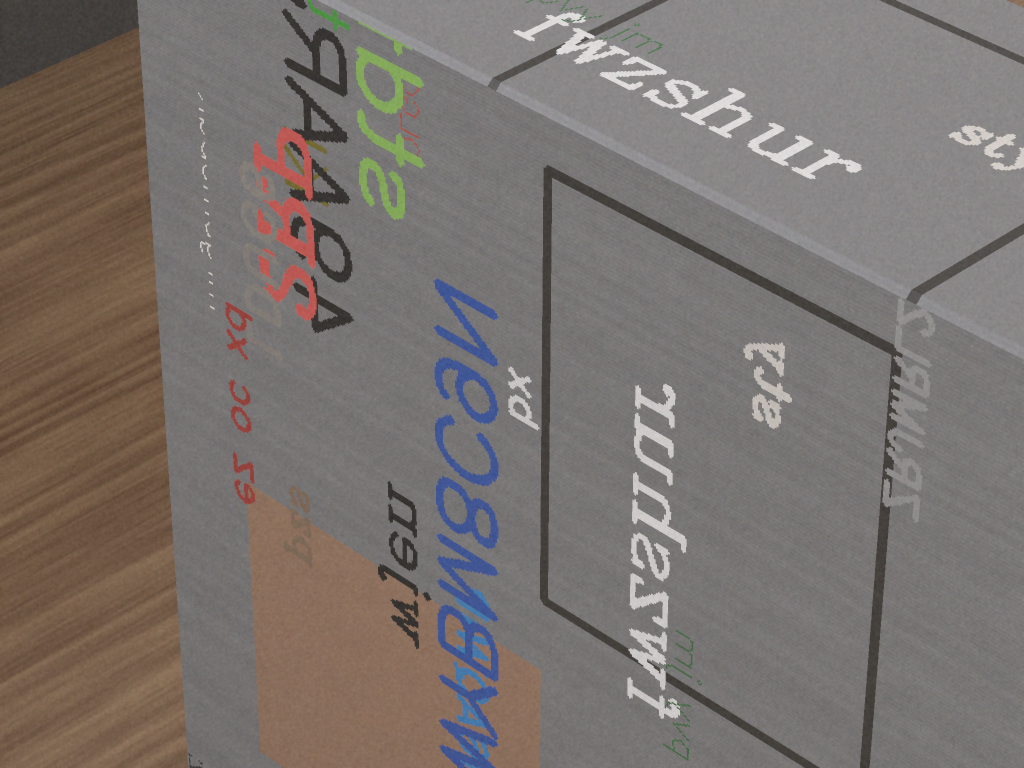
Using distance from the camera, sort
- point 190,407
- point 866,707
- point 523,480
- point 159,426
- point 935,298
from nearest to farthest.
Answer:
point 935,298 → point 866,707 → point 523,480 → point 190,407 → point 159,426

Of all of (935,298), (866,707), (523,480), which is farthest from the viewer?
(523,480)

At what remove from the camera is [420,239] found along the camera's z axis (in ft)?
1.307

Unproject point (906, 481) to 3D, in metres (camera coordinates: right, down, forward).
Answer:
(0.040, 0.010, 0.354)

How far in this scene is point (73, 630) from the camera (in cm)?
77.6

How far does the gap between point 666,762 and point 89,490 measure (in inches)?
16.98

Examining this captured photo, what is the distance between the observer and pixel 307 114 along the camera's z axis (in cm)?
40.4

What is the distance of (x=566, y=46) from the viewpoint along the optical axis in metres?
0.384

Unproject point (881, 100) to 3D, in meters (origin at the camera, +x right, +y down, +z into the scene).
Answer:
(0.040, -0.030, 0.374)

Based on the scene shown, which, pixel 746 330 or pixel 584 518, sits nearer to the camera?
pixel 746 330

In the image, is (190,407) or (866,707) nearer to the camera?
(866,707)

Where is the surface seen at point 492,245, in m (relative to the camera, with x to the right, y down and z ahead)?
(-0.002, -0.015, 0.389)

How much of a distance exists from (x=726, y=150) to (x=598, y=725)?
81 mm

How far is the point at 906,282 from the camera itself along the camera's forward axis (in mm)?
345

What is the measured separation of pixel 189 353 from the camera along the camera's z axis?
445 millimetres

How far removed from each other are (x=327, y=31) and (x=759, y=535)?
0.076 m

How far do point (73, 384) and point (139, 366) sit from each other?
17 millimetres

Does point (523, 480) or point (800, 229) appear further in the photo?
point (523, 480)

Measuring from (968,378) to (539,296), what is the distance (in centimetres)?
6.2

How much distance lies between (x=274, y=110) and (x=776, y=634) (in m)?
0.087

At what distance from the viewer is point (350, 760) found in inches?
17.98

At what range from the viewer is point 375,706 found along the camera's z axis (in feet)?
1.466

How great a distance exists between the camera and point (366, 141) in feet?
1.306
